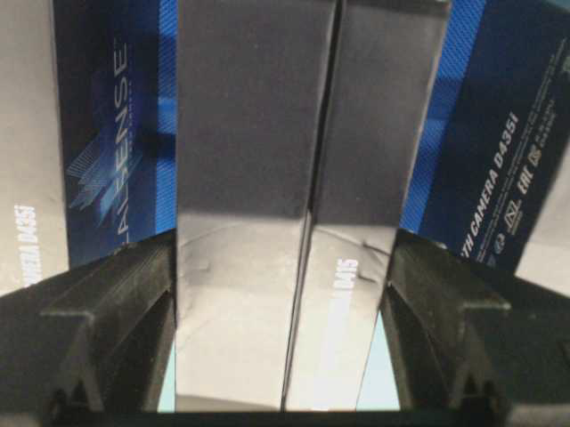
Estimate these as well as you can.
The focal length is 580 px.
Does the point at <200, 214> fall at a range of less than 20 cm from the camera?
yes
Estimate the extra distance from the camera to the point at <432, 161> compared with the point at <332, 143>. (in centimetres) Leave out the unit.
10.5
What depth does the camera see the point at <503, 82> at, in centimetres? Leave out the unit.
16.3
